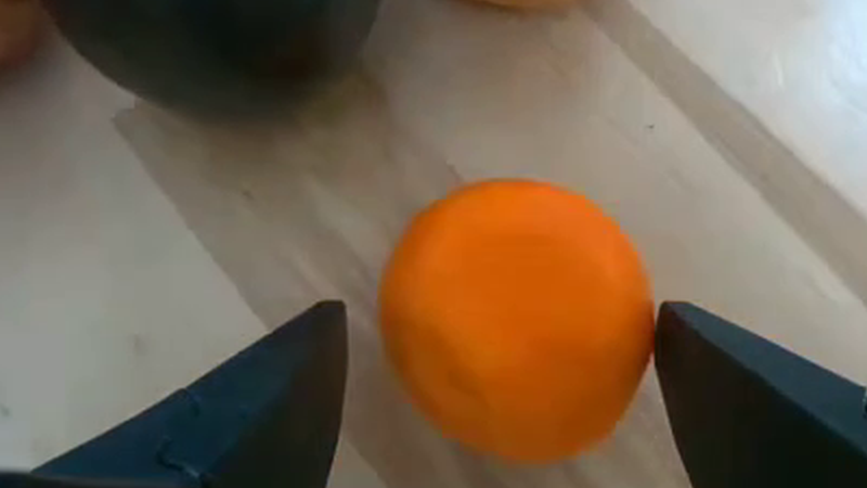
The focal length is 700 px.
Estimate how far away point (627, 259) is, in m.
0.107
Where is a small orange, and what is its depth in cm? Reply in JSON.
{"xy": [516, 302], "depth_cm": 10.3}
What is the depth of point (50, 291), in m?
0.123
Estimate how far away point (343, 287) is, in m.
0.126
